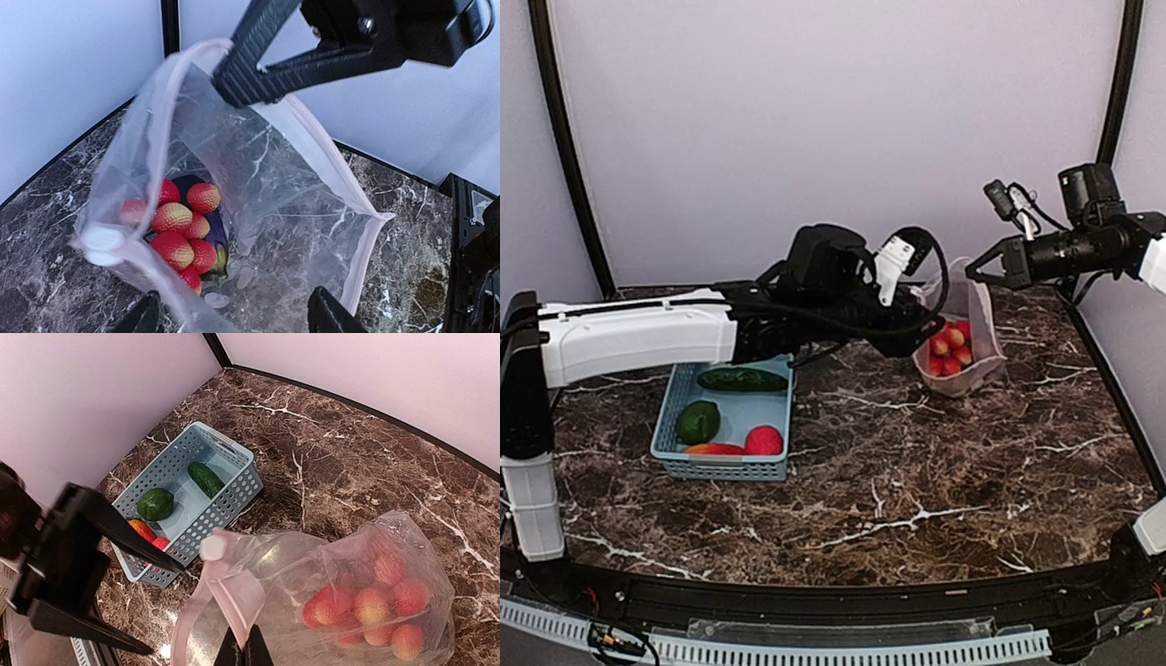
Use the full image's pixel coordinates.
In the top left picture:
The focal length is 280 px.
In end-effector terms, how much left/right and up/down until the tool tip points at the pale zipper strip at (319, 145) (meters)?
right: 0.037 m, then up: 0.041 m
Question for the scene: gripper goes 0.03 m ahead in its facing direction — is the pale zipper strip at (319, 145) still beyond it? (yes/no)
yes
